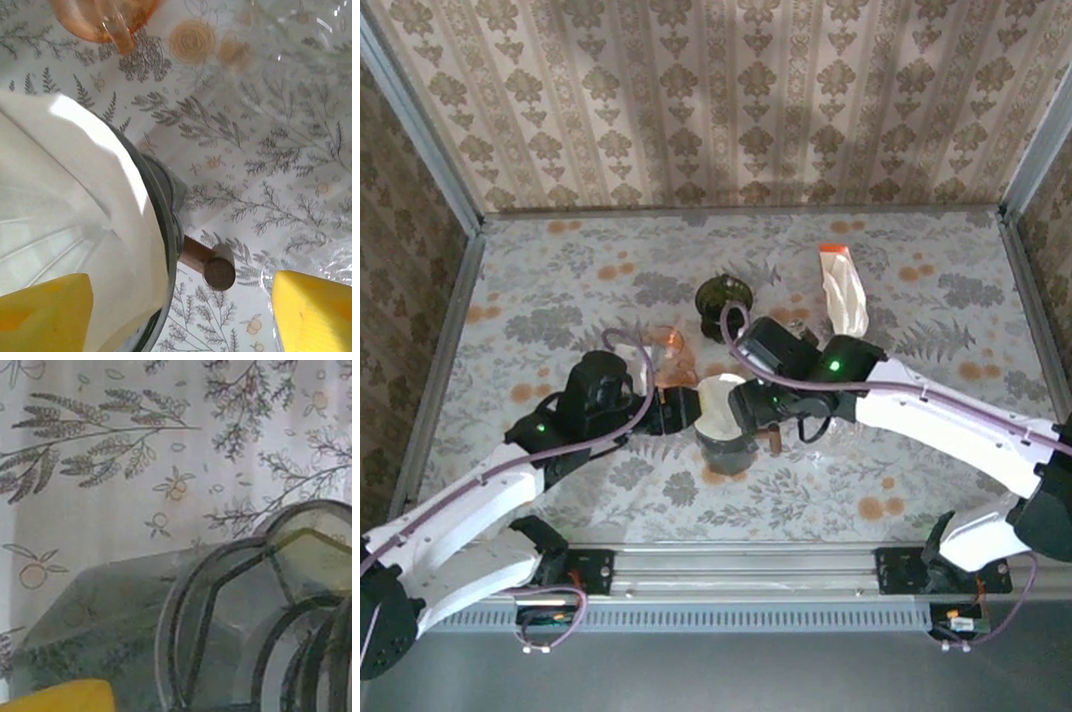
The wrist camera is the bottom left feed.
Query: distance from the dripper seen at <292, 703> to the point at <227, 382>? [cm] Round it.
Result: About 17cm, straight-line.
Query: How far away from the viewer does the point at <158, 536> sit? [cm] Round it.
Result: That's 26cm.
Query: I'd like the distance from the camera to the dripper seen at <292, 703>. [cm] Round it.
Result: I'd say 15cm.
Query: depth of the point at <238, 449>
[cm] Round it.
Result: I'd say 29cm.
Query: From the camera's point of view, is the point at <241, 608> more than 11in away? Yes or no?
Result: no
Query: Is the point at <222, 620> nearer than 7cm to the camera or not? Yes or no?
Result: no
